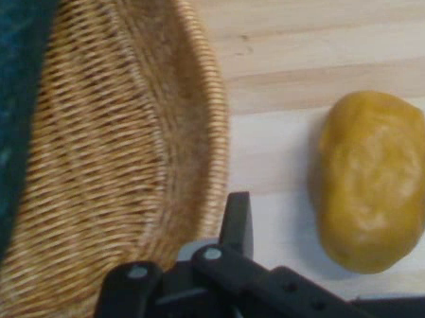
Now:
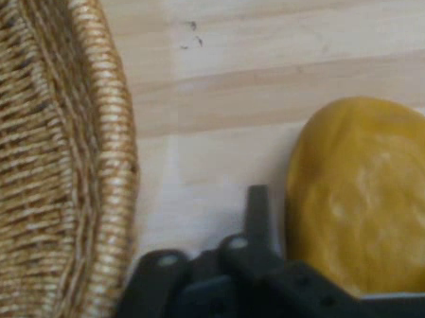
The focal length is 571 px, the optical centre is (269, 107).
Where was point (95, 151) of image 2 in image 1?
[180, 127]
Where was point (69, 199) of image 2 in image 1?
[161, 159]
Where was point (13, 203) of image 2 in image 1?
[120, 163]
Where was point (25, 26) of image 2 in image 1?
[125, 37]
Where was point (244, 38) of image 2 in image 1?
[282, 48]
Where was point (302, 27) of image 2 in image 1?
[324, 41]
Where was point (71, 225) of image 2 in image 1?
[163, 178]
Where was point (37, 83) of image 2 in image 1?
[135, 78]
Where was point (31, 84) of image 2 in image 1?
[130, 79]
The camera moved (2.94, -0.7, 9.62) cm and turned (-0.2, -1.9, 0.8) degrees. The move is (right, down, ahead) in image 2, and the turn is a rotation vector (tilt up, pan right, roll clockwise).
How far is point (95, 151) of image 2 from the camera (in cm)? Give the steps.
Same point in image 1: (180, 127)
Lens distortion: small
With the camera's turn undone = (180, 127) rotated by (0.2, 1.9, -0.8) degrees = (200, 126)
Parallax in x = 200 − 95 = 105 px
Pixels from centre = 200 − 269 = -69 px
Depth = (focal length × move right − pixels from centre × move ahead) ÷ parallax = (571 × 2.94 − (-69) × 9.62) ÷ 105 = (1678.74 − (-663.78)) ÷ 105 = 2342.52 ÷ 105 = 22.3 cm
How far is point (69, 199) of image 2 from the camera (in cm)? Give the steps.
Same point in image 1: (161, 159)
Lens distortion: small
With the camera's turn undone = (161, 159) rotated by (0.2, 1.9, -0.8) degrees = (181, 158)
Parallax in x = 181 − 69 = 112 px
Pixels from centre = 181 − 269 = -88 px
Depth = (focal length × move right − pixels from centre × move ahead) ÷ parallax = (571 × 2.94 − (-88) × 9.62) ÷ 112 = (1678.74 − (-846.56)) ÷ 112 = 2525.3 ÷ 112 = 22.5 cm
